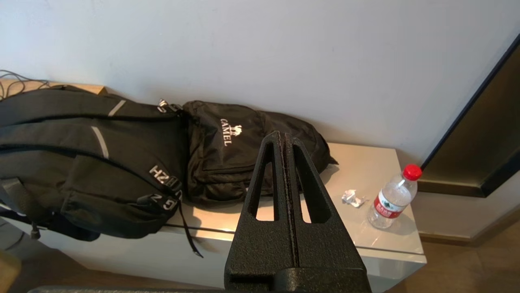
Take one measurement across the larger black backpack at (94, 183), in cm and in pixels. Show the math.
Real size ≈ 34.8 cm
Opposite edges: (94, 94), (94, 239)
Apparent size = 239 - 94 = 145 px
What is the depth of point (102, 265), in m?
1.041
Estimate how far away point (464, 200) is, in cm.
100.6
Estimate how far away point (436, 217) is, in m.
1.121
